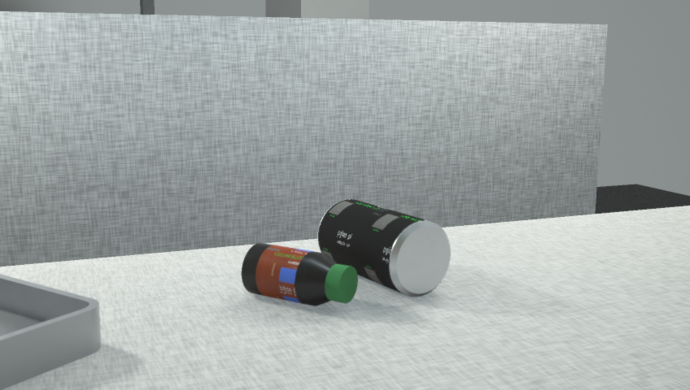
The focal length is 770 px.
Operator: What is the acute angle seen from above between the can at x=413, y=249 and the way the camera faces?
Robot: 33°
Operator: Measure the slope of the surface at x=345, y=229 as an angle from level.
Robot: 63°
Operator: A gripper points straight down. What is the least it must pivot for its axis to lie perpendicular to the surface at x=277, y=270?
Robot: 66°
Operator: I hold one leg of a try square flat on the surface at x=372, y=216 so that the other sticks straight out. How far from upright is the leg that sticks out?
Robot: 26°
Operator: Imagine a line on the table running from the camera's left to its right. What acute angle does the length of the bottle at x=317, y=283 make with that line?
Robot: 31°
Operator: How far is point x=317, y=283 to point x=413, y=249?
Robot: 3.5 inches
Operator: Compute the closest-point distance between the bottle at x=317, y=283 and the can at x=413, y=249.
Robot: 1.1 inches
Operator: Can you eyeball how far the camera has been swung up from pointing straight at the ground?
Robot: 79°
